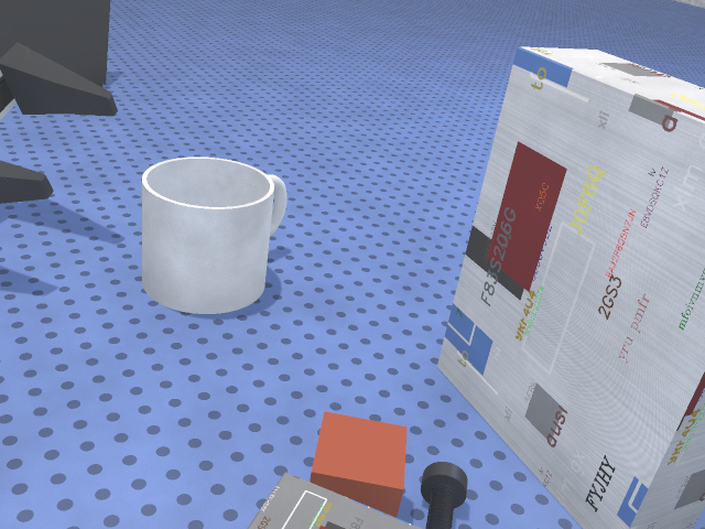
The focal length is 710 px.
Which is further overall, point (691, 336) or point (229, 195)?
point (229, 195)

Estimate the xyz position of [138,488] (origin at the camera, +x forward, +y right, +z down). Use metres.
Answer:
(0.340, -0.104, 0.109)

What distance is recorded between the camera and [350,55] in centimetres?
123.5

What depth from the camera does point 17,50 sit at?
502mm

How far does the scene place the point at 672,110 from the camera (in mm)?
290

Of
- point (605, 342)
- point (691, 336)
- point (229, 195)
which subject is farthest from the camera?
point (229, 195)

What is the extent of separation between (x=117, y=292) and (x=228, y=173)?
117mm

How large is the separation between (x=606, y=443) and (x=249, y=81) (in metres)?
0.794

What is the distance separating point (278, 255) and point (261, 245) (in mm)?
84

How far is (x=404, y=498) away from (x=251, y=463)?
8.1 centimetres

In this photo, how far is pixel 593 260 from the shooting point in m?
0.335

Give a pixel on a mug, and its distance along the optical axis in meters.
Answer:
[204,239], 0.451 meters

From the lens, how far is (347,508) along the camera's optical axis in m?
0.269

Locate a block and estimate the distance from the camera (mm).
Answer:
[361, 461], 321 mm

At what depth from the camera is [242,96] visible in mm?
933

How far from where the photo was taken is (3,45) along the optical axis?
74.6 centimetres

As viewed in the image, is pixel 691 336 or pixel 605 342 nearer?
pixel 691 336

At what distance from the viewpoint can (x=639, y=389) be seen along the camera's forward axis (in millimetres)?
319

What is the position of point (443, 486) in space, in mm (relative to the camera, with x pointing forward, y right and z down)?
(349, 45, 109)
